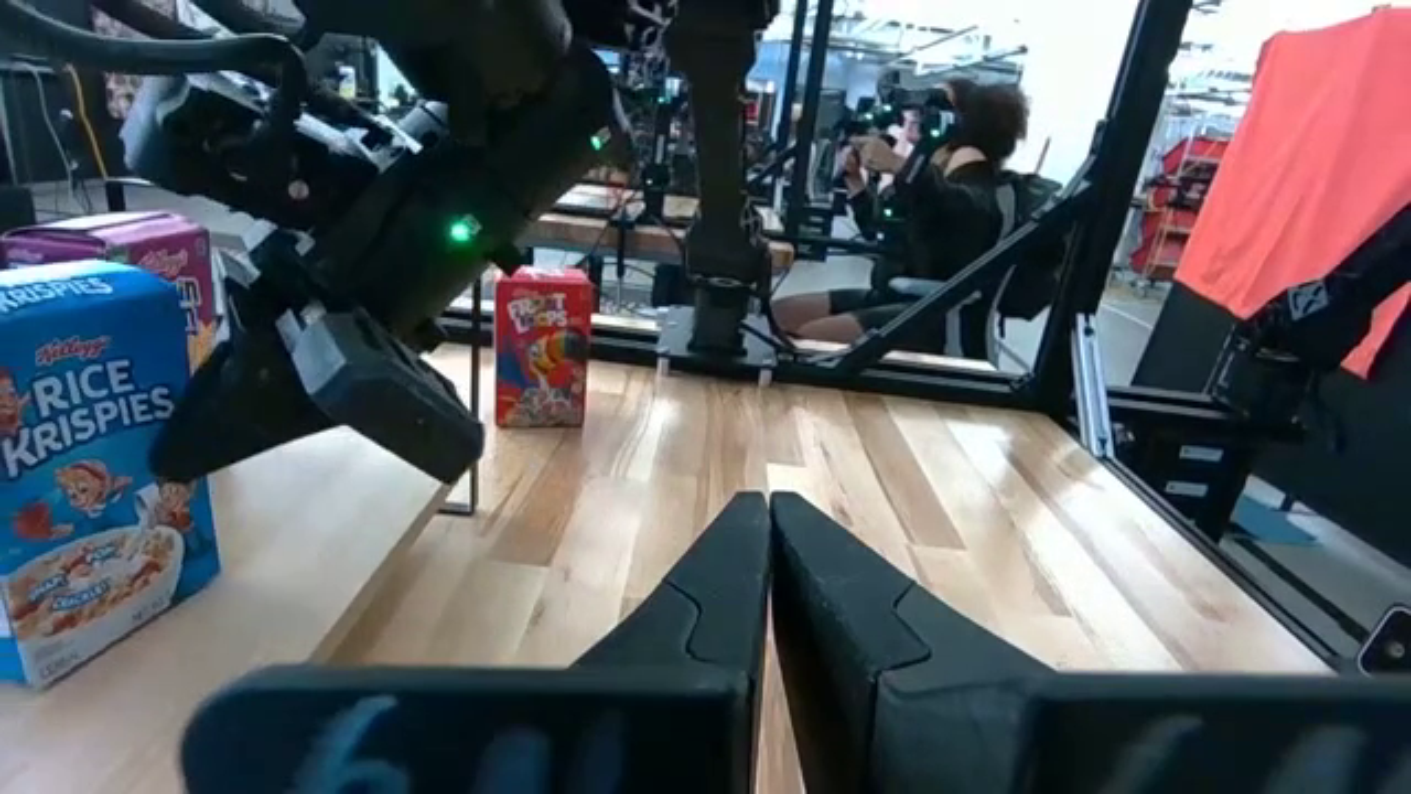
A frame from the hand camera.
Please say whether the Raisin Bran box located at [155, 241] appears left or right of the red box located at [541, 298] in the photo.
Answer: left
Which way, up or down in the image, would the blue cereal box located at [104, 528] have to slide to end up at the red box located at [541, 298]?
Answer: up
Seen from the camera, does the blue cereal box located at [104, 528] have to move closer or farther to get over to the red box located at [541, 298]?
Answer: farther
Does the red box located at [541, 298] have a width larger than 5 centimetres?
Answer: yes
